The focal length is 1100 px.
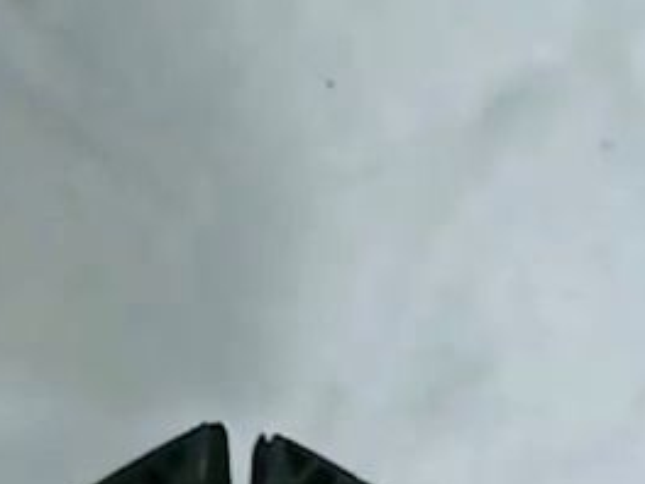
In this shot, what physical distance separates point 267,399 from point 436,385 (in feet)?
0.07

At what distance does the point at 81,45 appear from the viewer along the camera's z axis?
4.77 inches

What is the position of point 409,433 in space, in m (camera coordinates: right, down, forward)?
(0.011, 0.024, 0.134)

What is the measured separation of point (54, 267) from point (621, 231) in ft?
0.22

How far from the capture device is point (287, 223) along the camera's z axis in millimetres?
127

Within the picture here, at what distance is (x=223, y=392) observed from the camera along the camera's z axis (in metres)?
0.13

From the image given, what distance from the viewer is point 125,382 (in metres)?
0.13

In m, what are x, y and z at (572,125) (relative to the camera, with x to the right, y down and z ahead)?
(0.029, -0.013, 0.128)

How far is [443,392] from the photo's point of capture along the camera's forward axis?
0.13 m

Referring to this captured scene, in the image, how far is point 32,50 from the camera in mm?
121

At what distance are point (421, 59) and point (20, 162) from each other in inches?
1.82

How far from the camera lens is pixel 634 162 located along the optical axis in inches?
5.10

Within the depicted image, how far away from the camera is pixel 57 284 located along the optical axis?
126 mm

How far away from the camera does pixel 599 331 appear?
134 mm

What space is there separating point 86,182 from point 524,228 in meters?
0.05

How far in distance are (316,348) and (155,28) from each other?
41mm

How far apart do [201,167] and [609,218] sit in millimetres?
48

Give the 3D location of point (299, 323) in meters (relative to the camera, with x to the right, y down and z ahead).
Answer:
(-0.003, 0.010, 0.130)
